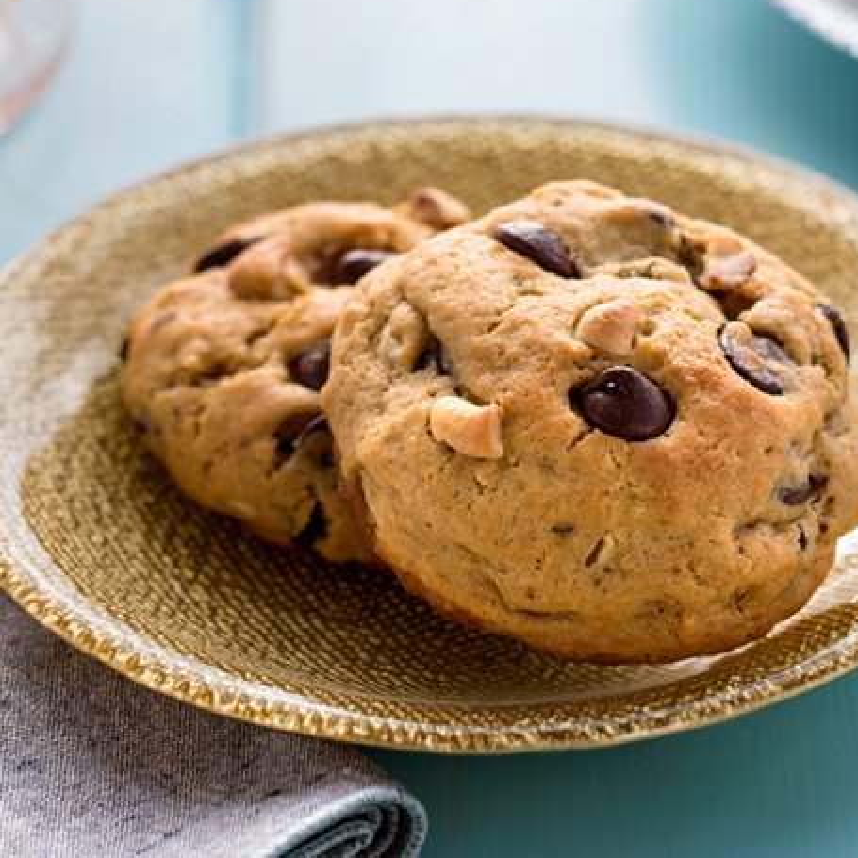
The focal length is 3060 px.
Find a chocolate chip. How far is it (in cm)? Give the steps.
Location: (625, 404)
Edges: (574, 389), (672, 417)
Size in pixels = √((672 - 574)² + (417 - 389)²) = 102 px
Physical size ≈ 1.2 cm
Distance = focal length · physical size / size in pixels = 3060 · 1.2 / 102 = 36.0 cm
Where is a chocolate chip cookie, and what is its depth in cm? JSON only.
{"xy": [602, 427], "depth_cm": 36.4}
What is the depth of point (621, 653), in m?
0.367
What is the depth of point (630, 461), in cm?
36.2
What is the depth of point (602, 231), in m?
0.394
